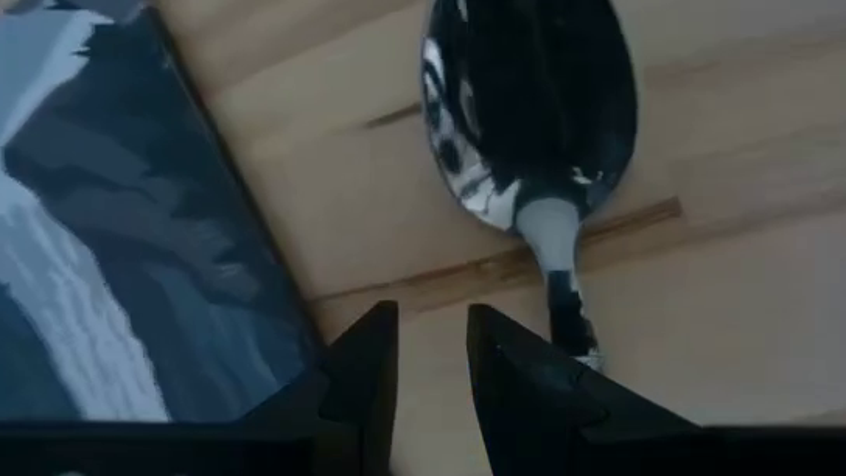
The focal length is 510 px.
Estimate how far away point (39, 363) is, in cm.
14.2
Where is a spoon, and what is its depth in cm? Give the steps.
Location: (532, 92)
Edges: (437, 164), (629, 164)
Apparent span = 629 - 437 = 192 px
Real span ≈ 3.6 cm
Distance from the camera = focal length * real span / apparent span = 510 * 3.6 / 192 = 9.6 cm
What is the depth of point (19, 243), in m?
0.135
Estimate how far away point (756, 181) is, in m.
0.099
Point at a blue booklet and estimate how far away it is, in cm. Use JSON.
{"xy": [34, 271], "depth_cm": 13.6}
